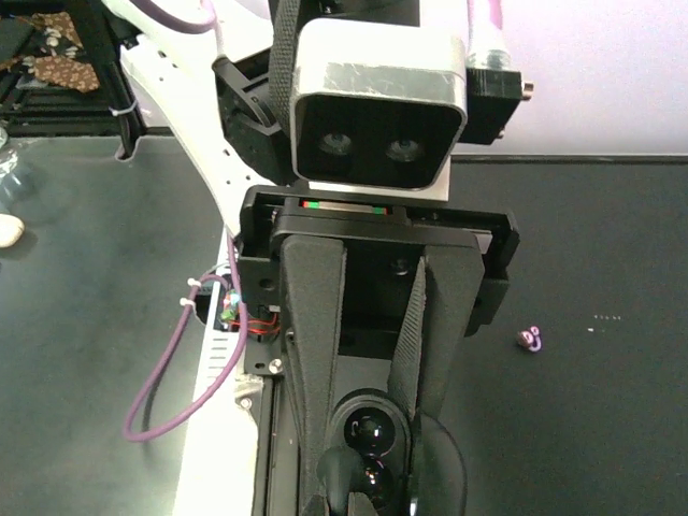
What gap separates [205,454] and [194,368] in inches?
3.61

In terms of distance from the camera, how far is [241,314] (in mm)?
497

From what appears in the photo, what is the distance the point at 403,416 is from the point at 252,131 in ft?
0.613

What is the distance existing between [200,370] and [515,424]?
12.98 inches

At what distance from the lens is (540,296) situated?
0.563 m

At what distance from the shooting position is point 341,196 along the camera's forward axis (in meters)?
0.165

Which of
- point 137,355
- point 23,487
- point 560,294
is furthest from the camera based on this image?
point 560,294

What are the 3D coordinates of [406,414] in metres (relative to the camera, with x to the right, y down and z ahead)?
(0.019, 0.046, 0.138)

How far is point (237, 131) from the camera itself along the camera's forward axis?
277 mm

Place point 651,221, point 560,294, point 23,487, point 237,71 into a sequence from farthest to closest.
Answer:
point 651,221 > point 560,294 > point 23,487 > point 237,71

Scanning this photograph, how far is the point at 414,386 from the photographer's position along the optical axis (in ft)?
0.457

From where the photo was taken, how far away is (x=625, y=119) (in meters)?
0.720

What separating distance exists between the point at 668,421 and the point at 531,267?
21.2 cm

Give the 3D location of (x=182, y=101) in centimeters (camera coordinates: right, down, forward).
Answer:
(-14.1, -13.6, 40.0)

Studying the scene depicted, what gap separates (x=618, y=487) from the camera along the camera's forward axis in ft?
1.443

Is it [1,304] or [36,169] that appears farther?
[36,169]

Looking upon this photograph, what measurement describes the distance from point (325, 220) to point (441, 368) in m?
0.060

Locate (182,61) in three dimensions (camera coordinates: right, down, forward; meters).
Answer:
(-0.118, -0.143, 0.334)

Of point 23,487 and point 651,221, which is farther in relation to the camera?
point 651,221

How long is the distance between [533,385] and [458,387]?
3.15 inches

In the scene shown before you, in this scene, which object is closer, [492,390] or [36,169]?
[492,390]

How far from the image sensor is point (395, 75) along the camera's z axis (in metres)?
0.108

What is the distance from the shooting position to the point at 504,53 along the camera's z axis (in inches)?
4.88
